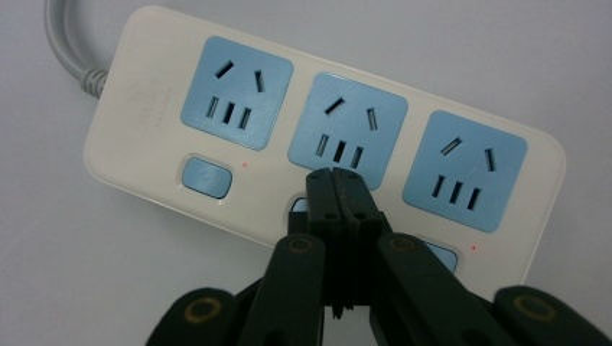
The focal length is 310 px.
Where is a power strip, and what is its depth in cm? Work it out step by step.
Pixel: (230, 113)
Edges: (104, 90), (542, 232)
Size in the image = sqrt((542 - 104)**2 + (232 - 90)**2) = 460 px
Actual size ~ 16.4 cm
Distance from the camera = focal length * actual size / size in the image = 310 * 16.4 / 460 = 11.1 cm
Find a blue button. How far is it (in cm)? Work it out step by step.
Pixel: (207, 178)
Edges: (183, 169), (228, 186)
Size in the image = sqrt((228 - 183)**2 + (186 - 169)**2) = 48 px
Actual size ~ 1.8 cm
Distance from the camera = focal length * actual size / size in the image = 310 * 1.8 / 48 = 11.6 cm
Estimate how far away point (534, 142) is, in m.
0.105
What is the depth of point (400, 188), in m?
0.107
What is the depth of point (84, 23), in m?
0.149
